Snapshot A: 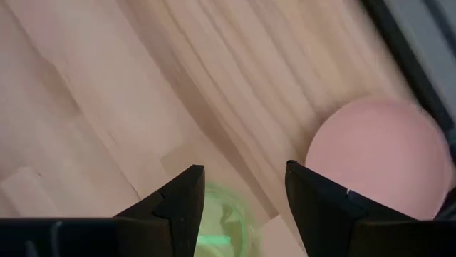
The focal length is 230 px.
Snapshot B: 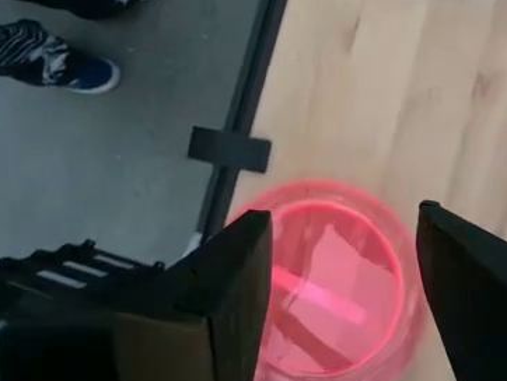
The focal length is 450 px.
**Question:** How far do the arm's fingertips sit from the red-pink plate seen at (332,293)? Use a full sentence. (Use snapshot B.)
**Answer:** From the end effector fingertips to the red-pink plate seen at (332,293) it is 23 cm.

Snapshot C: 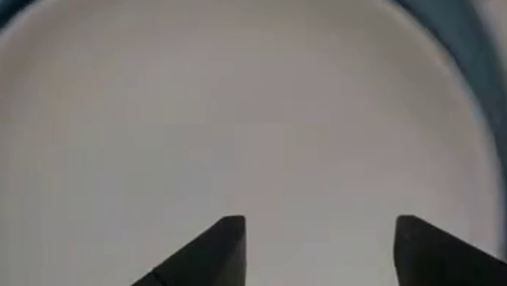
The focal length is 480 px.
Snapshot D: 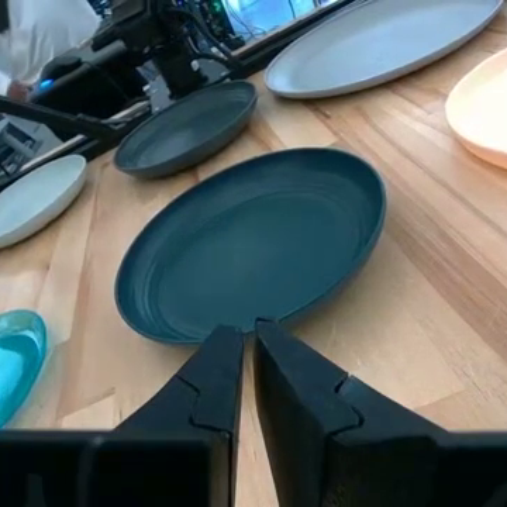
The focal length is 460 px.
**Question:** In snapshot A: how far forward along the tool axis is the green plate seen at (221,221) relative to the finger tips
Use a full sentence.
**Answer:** Projected onto the approach axis, the distance from the fingertips to the green plate seen at (221,221) comes to 15 cm.

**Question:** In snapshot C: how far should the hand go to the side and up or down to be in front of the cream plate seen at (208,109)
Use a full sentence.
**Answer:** To face the cream plate seen at (208,109) head-on, the hand should translate 4 cm to the left and 1 cm up.

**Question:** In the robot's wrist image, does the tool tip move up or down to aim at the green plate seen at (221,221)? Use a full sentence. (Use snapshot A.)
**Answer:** In image space, the end effector points at the green plate seen at (221,221) after moving down.

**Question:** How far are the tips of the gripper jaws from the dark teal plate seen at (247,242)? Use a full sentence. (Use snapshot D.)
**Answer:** Distance from the claw tips to the dark teal plate seen at (247,242) is estimated at 25 cm.

